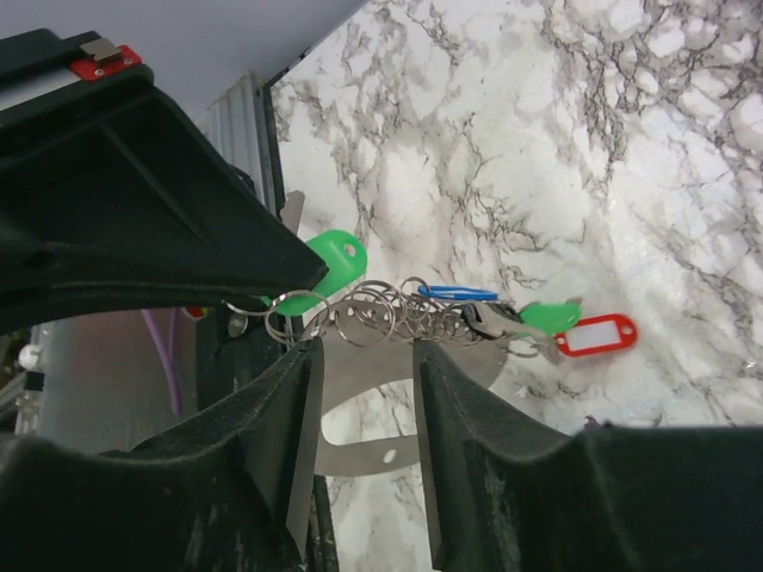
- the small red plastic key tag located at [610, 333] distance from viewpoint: 283 mm
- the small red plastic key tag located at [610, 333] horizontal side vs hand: Right
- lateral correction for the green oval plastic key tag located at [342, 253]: Left
